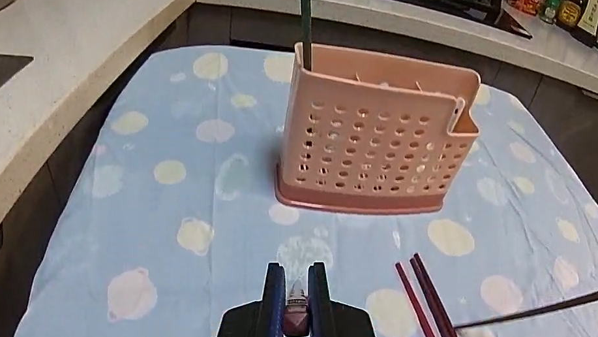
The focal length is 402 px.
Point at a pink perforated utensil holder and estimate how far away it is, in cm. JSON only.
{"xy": [370, 144], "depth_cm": 35.0}
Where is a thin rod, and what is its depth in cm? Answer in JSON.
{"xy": [568, 303], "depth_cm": 33.8}
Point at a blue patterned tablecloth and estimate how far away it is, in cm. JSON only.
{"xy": [163, 241], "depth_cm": 33.7}
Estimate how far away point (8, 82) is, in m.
0.392
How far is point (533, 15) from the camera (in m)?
1.065
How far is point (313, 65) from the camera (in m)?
0.359
